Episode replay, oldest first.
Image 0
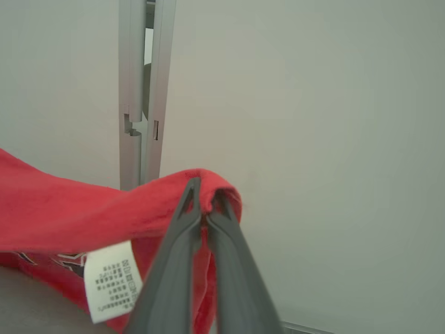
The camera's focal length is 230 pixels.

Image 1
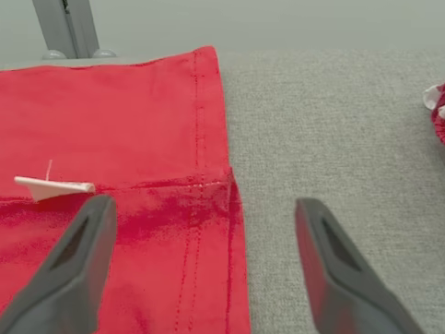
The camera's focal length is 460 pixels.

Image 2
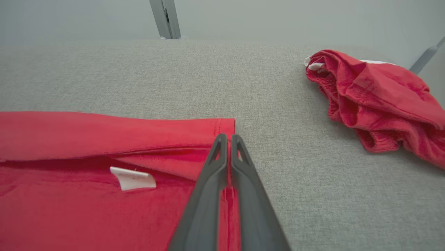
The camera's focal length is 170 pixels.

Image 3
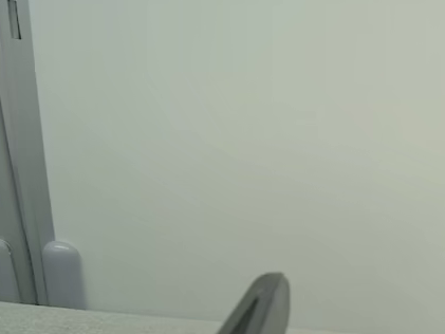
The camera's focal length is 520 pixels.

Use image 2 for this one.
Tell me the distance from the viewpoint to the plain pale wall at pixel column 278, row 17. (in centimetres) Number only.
54.9

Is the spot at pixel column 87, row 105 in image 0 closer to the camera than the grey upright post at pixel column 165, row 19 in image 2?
yes

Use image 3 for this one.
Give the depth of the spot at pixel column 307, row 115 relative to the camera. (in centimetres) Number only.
57.4

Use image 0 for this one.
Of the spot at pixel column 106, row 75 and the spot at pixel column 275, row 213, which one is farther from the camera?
spot at pixel column 275, row 213

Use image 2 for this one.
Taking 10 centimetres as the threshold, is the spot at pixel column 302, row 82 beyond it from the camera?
yes

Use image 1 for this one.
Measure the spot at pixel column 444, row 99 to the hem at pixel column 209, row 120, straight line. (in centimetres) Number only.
12.7

